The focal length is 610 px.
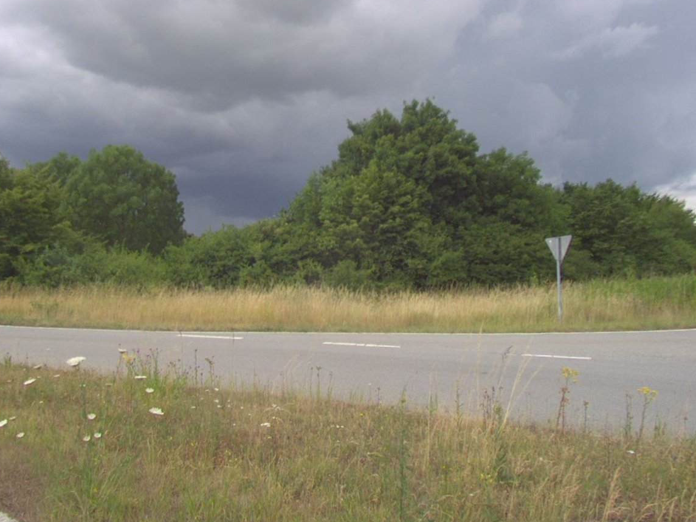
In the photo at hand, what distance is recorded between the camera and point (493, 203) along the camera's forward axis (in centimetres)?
3171

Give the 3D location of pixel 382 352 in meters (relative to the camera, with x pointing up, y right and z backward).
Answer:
(-1.48, 0.54, -10.30)

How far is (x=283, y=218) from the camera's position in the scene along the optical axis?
3226cm

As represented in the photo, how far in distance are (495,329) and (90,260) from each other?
60.3 feet

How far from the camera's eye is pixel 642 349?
1151cm

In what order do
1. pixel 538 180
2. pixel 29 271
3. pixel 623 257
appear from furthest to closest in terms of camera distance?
pixel 623 257, pixel 538 180, pixel 29 271

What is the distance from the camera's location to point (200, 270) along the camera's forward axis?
86.3ft

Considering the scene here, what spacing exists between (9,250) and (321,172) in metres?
17.1

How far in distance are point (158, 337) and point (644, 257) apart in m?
31.2

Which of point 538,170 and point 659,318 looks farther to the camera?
point 538,170

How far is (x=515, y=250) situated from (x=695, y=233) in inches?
612

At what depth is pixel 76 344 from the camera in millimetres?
10887

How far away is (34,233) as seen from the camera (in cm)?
2569

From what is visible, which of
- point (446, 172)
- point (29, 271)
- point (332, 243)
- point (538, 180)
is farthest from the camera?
point (538, 180)

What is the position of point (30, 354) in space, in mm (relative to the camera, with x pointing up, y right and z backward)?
(-1487, -5133, -9221)

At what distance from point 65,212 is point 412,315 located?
2200 centimetres

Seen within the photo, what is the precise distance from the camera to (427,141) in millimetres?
31411

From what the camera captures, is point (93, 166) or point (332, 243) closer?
point (332, 243)

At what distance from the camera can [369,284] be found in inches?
1037

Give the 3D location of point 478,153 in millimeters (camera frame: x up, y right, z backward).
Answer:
(5356, 6522, -32327)

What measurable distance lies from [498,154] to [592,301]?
16035mm

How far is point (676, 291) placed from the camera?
20.6 metres
